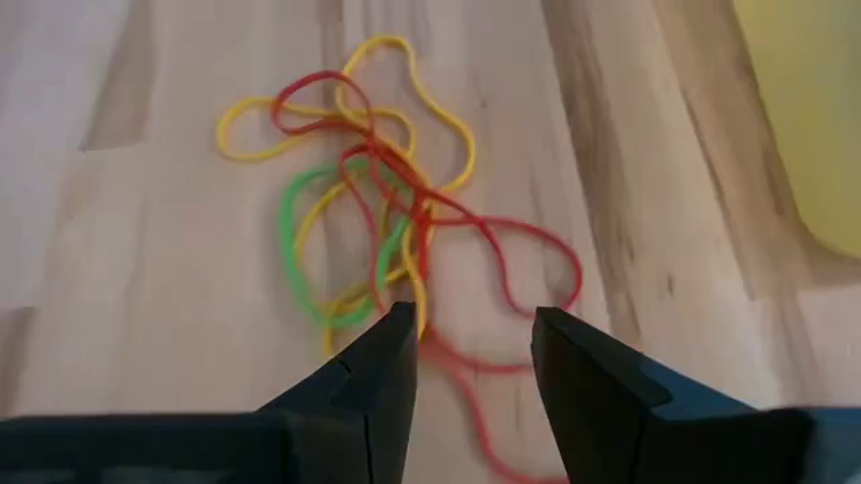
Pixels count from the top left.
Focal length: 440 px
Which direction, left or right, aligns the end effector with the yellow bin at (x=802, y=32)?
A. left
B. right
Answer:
B. right
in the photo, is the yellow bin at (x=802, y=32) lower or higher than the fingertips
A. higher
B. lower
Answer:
A. higher
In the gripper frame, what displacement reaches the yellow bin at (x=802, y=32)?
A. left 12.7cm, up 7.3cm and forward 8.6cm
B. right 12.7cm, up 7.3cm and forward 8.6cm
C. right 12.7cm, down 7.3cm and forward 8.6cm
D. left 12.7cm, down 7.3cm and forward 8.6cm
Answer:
B. right 12.7cm, up 7.3cm and forward 8.6cm
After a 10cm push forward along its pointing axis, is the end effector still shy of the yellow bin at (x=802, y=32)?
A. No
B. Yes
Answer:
A. No
